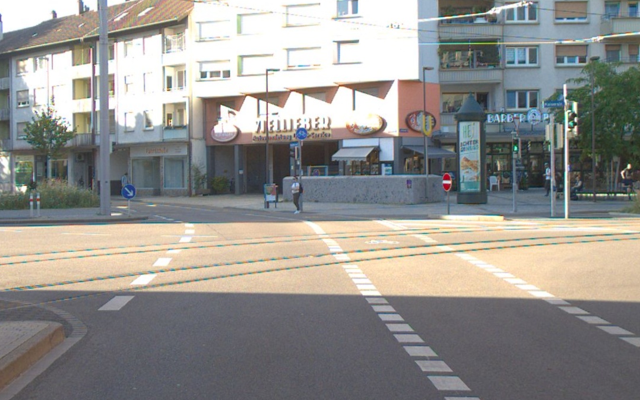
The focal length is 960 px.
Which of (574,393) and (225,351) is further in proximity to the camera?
(225,351)

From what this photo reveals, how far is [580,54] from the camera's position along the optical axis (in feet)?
210

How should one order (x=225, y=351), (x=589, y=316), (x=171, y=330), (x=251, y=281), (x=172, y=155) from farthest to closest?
(x=172, y=155), (x=251, y=281), (x=589, y=316), (x=171, y=330), (x=225, y=351)

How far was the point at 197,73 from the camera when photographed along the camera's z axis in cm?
6940

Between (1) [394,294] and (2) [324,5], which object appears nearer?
(1) [394,294]

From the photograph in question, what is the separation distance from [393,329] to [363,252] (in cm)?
885

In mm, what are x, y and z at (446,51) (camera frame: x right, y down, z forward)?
(9005, -10121, 68848)

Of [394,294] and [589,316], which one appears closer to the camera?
[589,316]

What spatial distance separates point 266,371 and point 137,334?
6.77 feet

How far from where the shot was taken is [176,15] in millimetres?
71194

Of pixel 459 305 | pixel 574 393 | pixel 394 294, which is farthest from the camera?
pixel 394 294

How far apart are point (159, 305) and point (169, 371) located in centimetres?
391

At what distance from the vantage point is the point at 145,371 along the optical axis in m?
7.58

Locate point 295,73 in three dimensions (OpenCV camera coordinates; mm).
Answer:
(-1638, -8003, 63310)

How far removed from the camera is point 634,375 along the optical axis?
307 inches

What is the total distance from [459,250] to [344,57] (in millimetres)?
42558

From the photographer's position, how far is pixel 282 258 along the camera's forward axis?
17596mm

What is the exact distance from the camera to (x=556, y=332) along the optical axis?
9.95 metres

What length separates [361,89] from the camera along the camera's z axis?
202 feet

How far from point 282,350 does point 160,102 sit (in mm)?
66580

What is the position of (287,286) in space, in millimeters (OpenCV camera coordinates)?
(-454, 1143, 13379)

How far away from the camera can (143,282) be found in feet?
45.7

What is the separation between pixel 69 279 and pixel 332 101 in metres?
49.8
